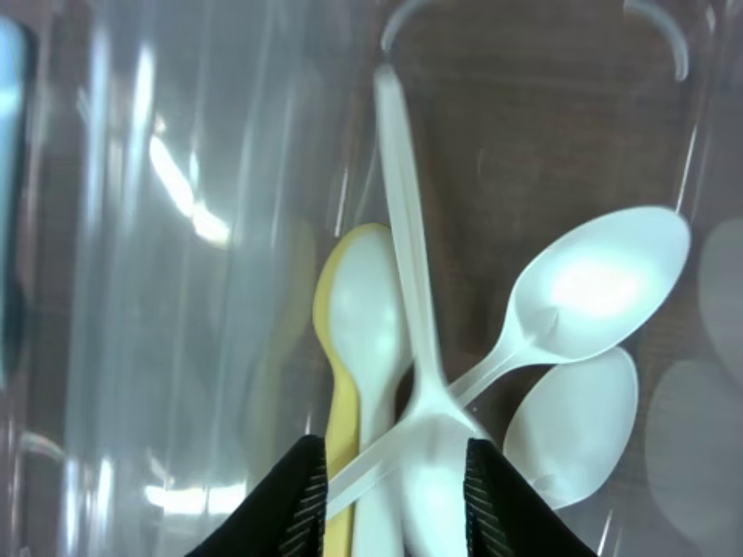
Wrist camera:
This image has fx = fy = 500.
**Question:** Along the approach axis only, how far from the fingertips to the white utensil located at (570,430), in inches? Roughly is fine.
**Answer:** 2 in

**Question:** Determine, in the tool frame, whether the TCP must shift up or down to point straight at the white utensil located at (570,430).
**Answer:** down

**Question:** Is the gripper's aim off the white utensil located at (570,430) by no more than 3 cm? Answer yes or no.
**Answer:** no

